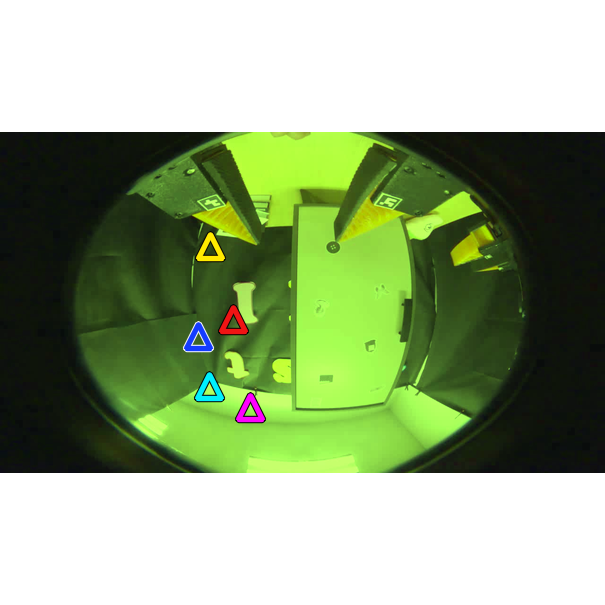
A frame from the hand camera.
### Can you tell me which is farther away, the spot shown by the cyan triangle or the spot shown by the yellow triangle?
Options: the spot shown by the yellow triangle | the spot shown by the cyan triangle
the spot shown by the cyan triangle

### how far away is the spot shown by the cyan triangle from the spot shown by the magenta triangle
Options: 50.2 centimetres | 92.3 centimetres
50.2 centimetres

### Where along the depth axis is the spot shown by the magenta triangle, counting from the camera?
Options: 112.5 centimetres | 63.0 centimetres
112.5 centimetres

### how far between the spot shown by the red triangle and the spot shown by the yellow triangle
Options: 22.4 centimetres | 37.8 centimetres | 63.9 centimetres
63.9 centimetres

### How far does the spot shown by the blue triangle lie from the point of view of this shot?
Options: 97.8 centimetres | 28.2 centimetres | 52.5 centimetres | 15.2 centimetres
97.8 centimetres

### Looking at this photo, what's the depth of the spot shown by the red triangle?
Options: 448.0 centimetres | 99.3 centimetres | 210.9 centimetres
99.3 centimetres

